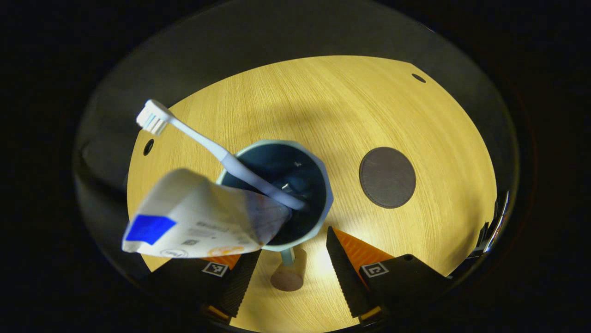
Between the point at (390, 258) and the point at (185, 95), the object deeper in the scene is the point at (185, 95).
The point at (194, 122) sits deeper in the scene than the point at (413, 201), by 121 millimeters.
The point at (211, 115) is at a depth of 328 millimeters.
